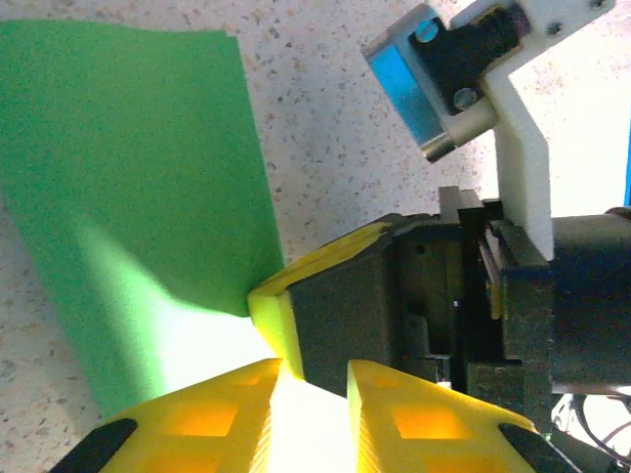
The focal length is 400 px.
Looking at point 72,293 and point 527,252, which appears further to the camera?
point 72,293

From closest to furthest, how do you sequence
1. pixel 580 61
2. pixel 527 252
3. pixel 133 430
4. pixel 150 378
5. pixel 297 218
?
pixel 133 430, pixel 527 252, pixel 150 378, pixel 297 218, pixel 580 61

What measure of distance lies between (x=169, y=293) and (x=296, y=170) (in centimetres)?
7.2

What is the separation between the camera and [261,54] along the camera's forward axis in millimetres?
154

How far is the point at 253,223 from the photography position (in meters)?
0.163

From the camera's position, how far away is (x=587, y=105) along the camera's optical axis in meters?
0.376

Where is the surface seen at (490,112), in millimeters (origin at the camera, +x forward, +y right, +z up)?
(109, 48, 34)

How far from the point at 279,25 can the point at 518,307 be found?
0.442 feet

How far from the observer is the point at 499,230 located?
12.1 cm

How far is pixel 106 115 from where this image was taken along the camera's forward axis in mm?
123

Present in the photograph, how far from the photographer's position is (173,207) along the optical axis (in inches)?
5.55

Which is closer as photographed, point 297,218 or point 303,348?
point 303,348

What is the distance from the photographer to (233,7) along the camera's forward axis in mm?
144

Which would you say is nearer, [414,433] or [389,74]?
[414,433]

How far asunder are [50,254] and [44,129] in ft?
0.121

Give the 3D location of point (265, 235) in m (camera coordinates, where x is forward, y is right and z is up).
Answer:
(0.167, -0.021, 0.000)

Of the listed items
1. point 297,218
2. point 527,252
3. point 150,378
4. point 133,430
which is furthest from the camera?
point 297,218

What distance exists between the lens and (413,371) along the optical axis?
0.132 metres

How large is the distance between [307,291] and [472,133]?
6.8 cm

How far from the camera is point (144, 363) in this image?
0.142 metres

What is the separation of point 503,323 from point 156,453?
0.247ft

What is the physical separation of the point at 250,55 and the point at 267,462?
0.137m

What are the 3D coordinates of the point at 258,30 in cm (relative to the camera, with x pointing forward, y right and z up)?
(15.2, -2.2, 7.9)
